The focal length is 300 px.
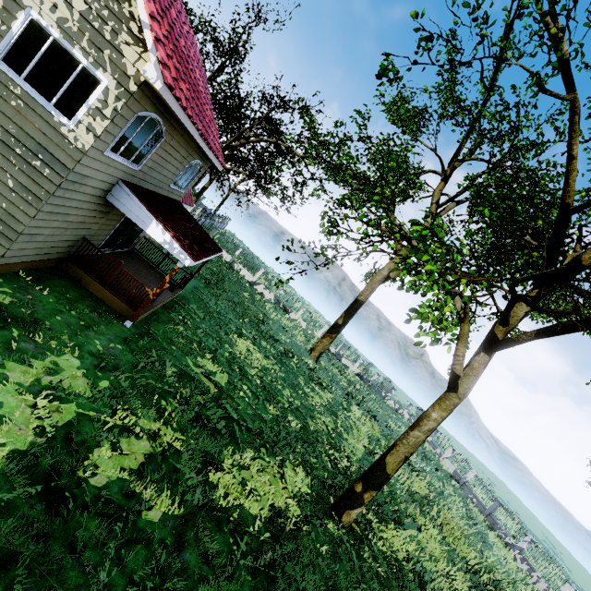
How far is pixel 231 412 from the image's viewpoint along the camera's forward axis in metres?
10.3

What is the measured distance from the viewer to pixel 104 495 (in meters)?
5.23

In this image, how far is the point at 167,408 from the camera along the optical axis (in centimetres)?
824

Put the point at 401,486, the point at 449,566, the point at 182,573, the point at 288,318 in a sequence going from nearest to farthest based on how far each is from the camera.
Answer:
the point at 182,573 → the point at 449,566 → the point at 401,486 → the point at 288,318

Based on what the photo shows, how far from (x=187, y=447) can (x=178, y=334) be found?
208 inches

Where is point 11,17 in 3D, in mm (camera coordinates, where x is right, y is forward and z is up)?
(-6028, 6273, 5911)

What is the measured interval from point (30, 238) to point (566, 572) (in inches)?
2610

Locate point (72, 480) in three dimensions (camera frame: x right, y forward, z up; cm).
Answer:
(-389, 516, -323)

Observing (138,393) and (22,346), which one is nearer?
(22,346)

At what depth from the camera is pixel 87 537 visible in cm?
468

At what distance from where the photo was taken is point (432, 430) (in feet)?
33.8

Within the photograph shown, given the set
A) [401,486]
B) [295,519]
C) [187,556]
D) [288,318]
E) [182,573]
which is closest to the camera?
[182,573]

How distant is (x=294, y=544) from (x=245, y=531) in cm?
157

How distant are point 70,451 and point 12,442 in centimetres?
90

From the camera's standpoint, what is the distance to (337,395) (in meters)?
22.0

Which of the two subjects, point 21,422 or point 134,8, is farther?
point 134,8

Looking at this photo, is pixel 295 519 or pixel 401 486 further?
pixel 401 486

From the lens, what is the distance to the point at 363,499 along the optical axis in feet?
33.0

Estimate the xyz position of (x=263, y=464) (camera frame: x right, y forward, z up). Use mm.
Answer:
(-1017, 9430, -5407)

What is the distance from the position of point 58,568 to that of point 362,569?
8.50m

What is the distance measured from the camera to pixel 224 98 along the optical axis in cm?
2731

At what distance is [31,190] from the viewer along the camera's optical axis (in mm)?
6949

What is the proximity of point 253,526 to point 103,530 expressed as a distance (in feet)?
11.9
